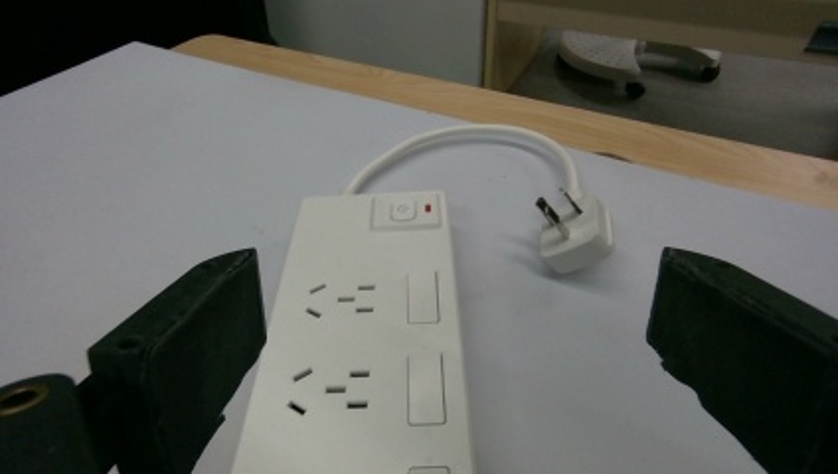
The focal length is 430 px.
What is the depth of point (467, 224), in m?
0.265
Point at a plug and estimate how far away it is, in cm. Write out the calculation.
Position in the image: (578, 234)
Opposite edges: (573, 197), (578, 270)
Apparent size = sqrt((578 - 573)^2 + (270 - 197)^2) = 73 px
Actual size: about 3.8 cm
Depth = focal length * actual size / apparent size = 430 * 3.8 / 73 = 22.4 cm
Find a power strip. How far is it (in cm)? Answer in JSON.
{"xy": [358, 409], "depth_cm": 16.1}
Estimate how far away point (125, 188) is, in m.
0.309
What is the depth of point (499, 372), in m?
0.195
